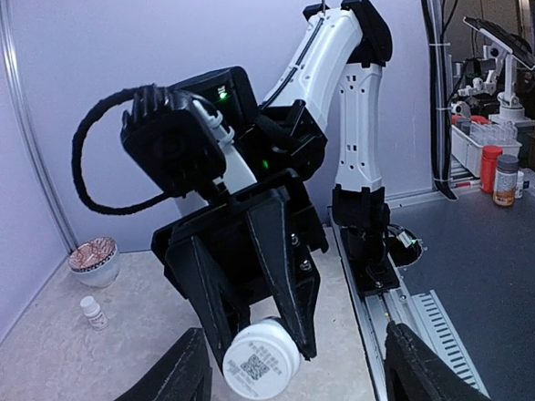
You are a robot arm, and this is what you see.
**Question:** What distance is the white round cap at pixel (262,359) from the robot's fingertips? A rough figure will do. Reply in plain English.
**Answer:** The white round cap at pixel (262,359) lies roughly 18 mm from the fingertips.

